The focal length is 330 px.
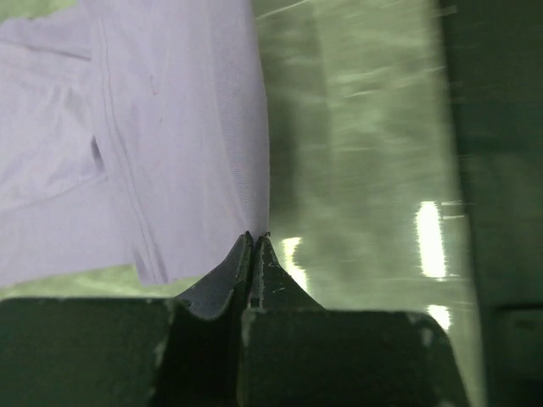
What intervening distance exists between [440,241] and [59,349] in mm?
255

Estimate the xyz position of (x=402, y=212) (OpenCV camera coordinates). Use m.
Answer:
(0.099, 0.005, 0.247)

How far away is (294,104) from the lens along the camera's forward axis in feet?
0.863

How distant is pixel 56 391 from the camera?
0.094 ft

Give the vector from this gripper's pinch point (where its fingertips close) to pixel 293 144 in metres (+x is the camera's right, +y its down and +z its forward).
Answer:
(0.024, -0.066, 0.115)

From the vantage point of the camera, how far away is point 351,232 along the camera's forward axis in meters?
0.256

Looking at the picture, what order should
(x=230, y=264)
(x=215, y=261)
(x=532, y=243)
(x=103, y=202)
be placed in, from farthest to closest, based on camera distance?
(x=103, y=202)
(x=215, y=261)
(x=532, y=243)
(x=230, y=264)

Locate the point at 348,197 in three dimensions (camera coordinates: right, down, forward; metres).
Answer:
(0.060, -0.007, 0.256)

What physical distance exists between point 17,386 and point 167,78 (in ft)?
0.958

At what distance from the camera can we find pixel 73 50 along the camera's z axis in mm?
308

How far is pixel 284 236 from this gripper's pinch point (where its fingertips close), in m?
0.121

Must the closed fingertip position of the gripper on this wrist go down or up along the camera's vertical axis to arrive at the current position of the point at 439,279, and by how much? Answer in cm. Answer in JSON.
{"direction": "down", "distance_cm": 3.7}

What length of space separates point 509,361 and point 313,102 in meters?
0.234

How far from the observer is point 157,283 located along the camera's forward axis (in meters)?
0.299

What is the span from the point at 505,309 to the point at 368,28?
0.742ft

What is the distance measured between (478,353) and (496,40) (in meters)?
0.220

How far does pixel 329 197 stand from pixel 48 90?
288mm

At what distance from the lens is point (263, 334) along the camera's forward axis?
3.2cm

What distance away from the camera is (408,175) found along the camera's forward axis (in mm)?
245

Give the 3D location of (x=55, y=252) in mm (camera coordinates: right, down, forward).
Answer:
(-212, 46, 324)

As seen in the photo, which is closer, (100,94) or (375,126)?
(375,126)

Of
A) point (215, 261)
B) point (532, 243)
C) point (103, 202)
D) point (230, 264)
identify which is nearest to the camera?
point (230, 264)

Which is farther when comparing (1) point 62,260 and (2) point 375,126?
(1) point 62,260

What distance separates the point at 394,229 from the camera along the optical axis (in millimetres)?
249

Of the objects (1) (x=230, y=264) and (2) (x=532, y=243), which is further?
(2) (x=532, y=243)

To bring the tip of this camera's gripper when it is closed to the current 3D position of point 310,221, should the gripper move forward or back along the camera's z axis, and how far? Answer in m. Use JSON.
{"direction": "forward", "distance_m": 0.114}

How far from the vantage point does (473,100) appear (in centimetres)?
23.1
